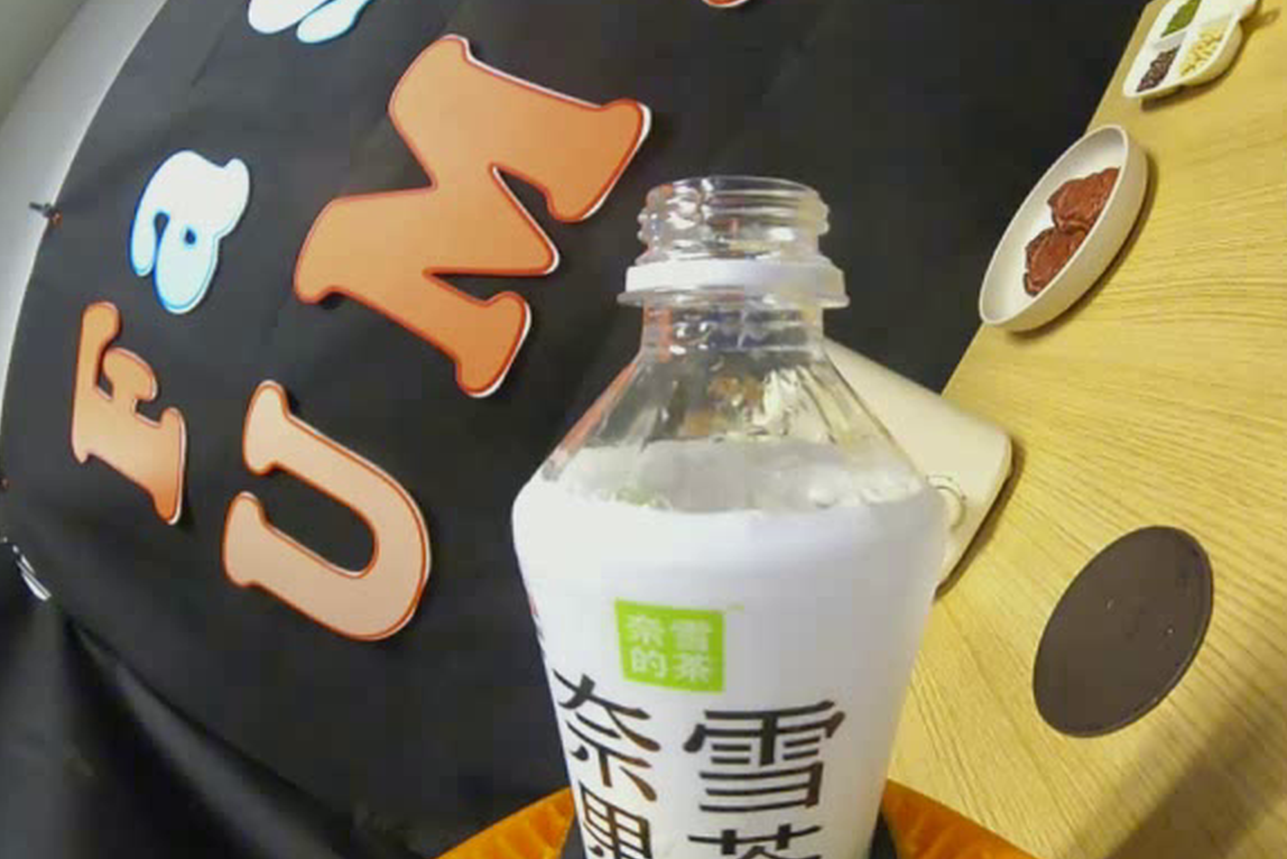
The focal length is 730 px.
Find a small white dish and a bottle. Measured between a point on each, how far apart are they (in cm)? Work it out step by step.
Small white dish: at (1023, 315), depth ≈ 45.7 cm
Bottle: at (723, 516), depth ≈ 7.7 cm
Offset in the image plane ≈ 24.1 cm
Depth offset = 45.7 - 7.7 = 38.0 cm
Straight-line distance = sqrt(offset in the image plane^2 + depth offset^2) = sqrt(24.1^2 + 38.0^2) = 45.0 cm
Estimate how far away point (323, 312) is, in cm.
68.2
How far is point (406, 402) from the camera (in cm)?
69.6
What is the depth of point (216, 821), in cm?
69.9
